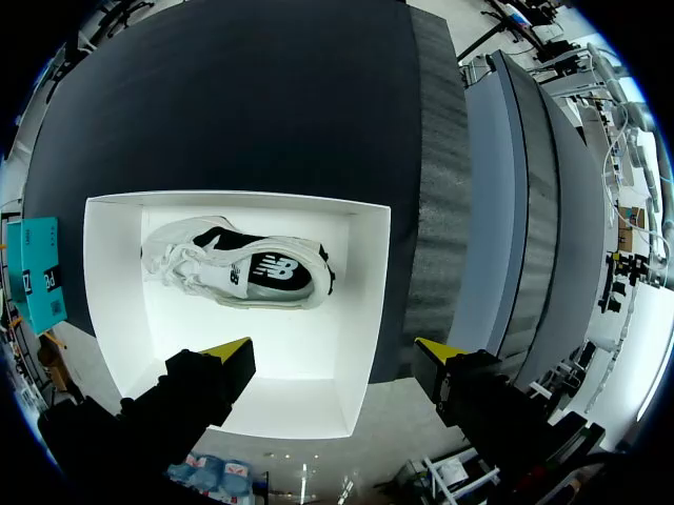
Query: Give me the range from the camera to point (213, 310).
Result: about 319 millimeters
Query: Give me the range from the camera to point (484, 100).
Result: about 455 millimeters
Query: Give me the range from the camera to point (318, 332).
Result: about 354 millimeters
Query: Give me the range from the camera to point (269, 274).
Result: about 287 millimeters
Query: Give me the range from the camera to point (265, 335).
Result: about 340 millimeters
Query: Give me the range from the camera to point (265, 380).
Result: about 347 millimeters
